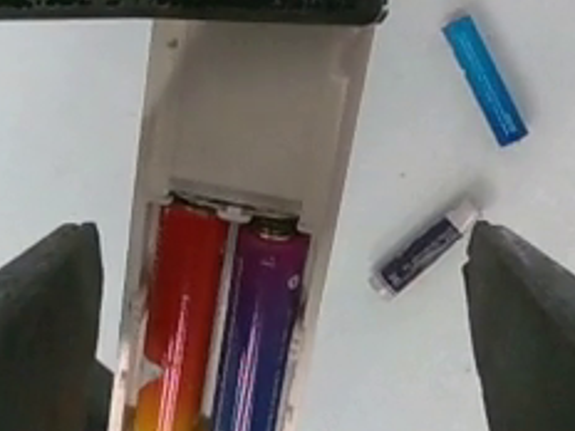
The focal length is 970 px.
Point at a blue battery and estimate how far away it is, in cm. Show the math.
Position in the image: (472, 55)
Edges: (454, 18), (515, 140)
Size in pixels = √((515 − 454)² + (140 − 18)²) = 136 px
Actual size ≈ 4.3 cm
Depth = focal length × actual size / size in pixels = 970 × 4.3 / 136 = 30.7 cm
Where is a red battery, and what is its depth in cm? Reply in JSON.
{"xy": [192, 236], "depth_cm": 13.9}
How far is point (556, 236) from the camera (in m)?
0.316
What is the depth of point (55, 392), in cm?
12.6
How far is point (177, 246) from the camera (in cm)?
14.0
